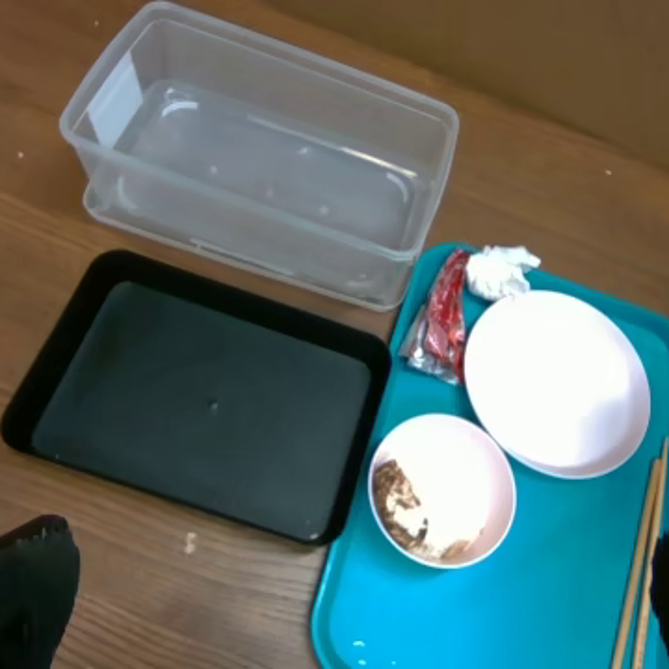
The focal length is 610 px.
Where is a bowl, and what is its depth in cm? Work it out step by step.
Position in the image: (437, 461)
Opposite edges: (442, 415), (442, 567)
Apparent span = 567 - 415 = 152 px
Actual span ≈ 12.0 cm
Depth = focal length · actual span / apparent span = 610 · 12.0 / 152 = 48.2 cm
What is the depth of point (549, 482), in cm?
54.4
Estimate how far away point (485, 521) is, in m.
0.497
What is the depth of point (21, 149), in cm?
58.6
